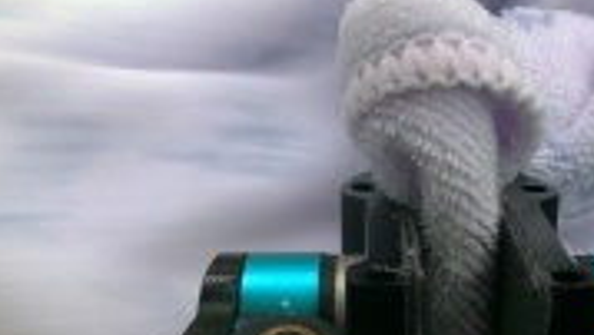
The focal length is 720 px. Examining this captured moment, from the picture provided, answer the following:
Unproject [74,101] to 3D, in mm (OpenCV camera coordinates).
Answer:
(-57, -17, 195)

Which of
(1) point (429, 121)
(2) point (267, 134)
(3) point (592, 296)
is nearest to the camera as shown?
(3) point (592, 296)

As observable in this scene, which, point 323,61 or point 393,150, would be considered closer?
point 393,150

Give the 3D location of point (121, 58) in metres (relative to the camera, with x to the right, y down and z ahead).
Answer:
(-0.048, -0.030, 0.207)

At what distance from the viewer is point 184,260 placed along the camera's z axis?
0.166 m

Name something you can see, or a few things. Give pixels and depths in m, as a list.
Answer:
- towel (81,147): 0.186 m

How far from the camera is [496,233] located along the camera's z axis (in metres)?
0.093

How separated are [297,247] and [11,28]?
0.351ft

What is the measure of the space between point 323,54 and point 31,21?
0.083 meters

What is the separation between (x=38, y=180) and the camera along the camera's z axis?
7.01 inches

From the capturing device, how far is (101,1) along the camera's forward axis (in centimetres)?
22.2

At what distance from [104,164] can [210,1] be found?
6.8 cm

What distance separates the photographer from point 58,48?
208 millimetres

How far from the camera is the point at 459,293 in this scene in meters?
0.094

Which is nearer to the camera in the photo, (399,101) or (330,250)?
(399,101)

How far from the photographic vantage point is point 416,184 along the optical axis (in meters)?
0.097

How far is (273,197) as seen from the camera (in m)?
0.178

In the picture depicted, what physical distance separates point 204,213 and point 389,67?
0.088 meters
